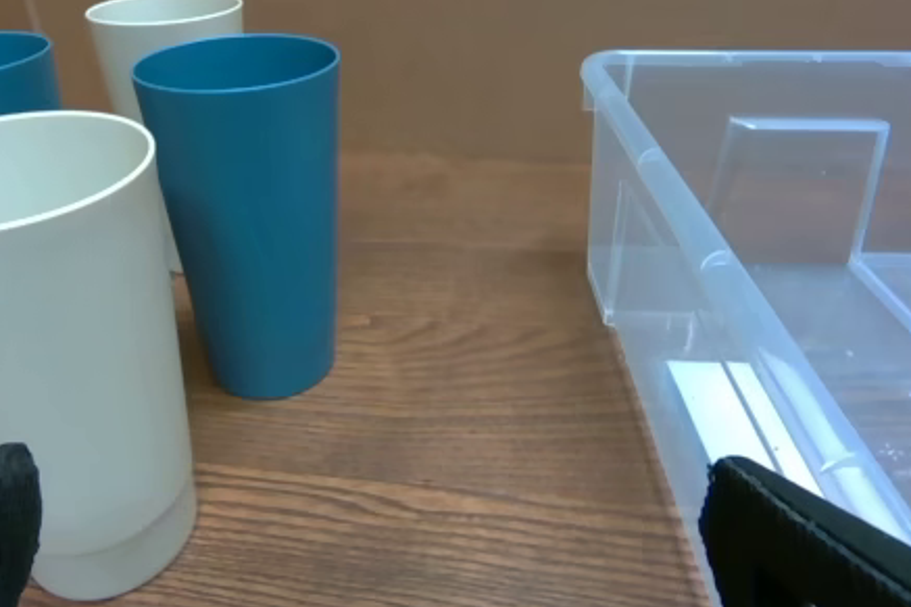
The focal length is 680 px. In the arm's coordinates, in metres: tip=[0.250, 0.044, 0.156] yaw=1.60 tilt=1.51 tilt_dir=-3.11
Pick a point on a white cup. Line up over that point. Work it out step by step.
White cup: pixel (3, 249)
Going straight down, the gripper lands: below the picture
Offset right in the picture ~ -0.095 m
Offset up in the picture ~ 0.082 m
Picture right, in the arm's axes = (cos(yaw), sin(yaw)) = (cos(1.60), sin(1.60)) = (-0.029, 1.000)
Picture up, in the arm's axes = (-sin(yaw), cos(yaw)) = (-1.000, -0.029)
Move = offset right * picture right + offset up * picture up = -0.095 * (-0.029, 1.000) + 0.082 * (-1.000, -0.029) = (-0.079, -0.097) m
Goal = tip + move = (0.250, 0.044) + (-0.079, -0.097) = (0.171, -0.053) m
Length of the move = sqrt((-0.079)**2 + (-0.097)**2) = 0.125 m
Lined up to begin with (within 0.02 m)? 0.125 >= 0.02, so no
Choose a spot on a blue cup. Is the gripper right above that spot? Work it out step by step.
Blue cup: pixel (238, 92)
Going straight down, the gripper lands: below the picture
Offset right in the picture ~ -0.052 m
Offset up in the picture ~ 0.184 m
Picture right, in the arm's axes = (cos(yaw), sin(yaw)) = (cos(1.60), sin(1.60)) = (-0.029, 1.000)
Picture up, in the arm's axes = (-sin(yaw), cos(yaw)) = (-1.000, -0.029)
Move = offset right * picture right + offset up * picture up = -0.052 * (-0.029, 1.000) + 0.184 * (-1.000, -0.029) = (-0.182, -0.057) m
Goal = tip + move = (0.250, 0.044) + (-0.182, -0.057) = (0.068, -0.013) m
Length of the move = sqrt((-0.182)**2 + (-0.057)**2) = 0.191 m
Lined up (within 0.02 m)? 0.191 >= 0.02, so no
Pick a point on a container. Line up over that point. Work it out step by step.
Container: pixel (818, 197)
Going straight down, the gripper lands: below the picture
Offset right in the picture ~ 0.268 m
Offset up in the picture ~ 0.305 m
Picture right, in the arm's axes = (cos(yaw), sin(yaw)) = (cos(1.60), sin(1.60)) = (-0.029, 1.000)
Picture up, in the arm's axes = (-sin(yaw), cos(yaw)) = (-1.000, -0.029)
Move = offset right * picture right + offset up * picture up = 0.268 * (-0.029, 1.000) + 0.305 * (-1.000, -0.029) = (-0.313, 0.259) m
Goal = tip + move = (0.250, 0.044) + (-0.313, 0.259) = (-0.063, 0.303) m
Length of the move = sqrt((-0.313)**2 + 0.259**2) = 0.406 m
Lined up to begin with (within 0.02 m)? 0.406 >= 0.02, so no
